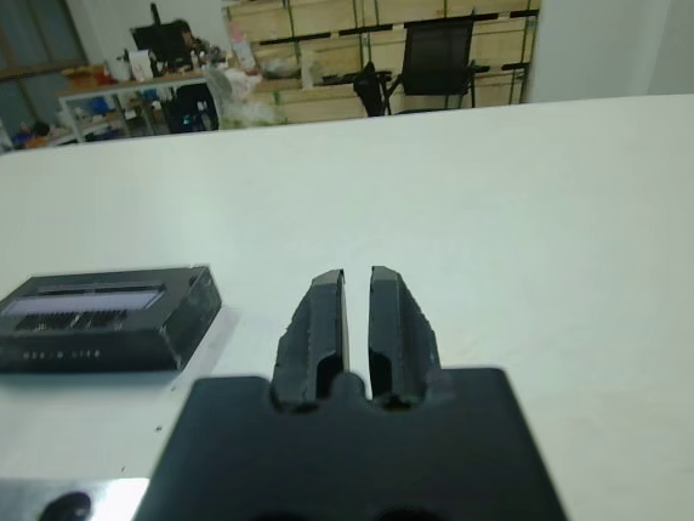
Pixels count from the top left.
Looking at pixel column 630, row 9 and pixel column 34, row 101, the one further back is pixel column 34, row 101.
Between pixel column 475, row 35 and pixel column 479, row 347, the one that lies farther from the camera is pixel column 475, row 35.
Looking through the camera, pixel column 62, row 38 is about 13.0 feet away.
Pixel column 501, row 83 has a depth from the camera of 9.1 feet.
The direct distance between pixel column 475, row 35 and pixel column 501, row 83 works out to 1.2 feet.
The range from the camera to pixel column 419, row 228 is 0.9 feet.
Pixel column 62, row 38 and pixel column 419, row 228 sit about 17.4 feet from each other.
